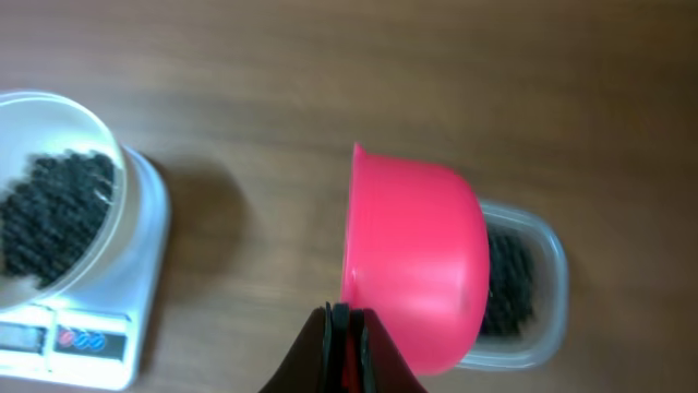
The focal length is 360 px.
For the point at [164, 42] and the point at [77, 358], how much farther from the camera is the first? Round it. 10 cm
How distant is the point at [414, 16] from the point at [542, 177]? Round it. 23 cm
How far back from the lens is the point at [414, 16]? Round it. 42 cm
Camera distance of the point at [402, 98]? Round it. 39 cm
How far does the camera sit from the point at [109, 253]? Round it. 27 cm
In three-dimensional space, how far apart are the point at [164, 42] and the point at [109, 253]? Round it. 27 cm
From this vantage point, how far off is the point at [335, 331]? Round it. 8 cm
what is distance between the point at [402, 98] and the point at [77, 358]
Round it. 40 cm
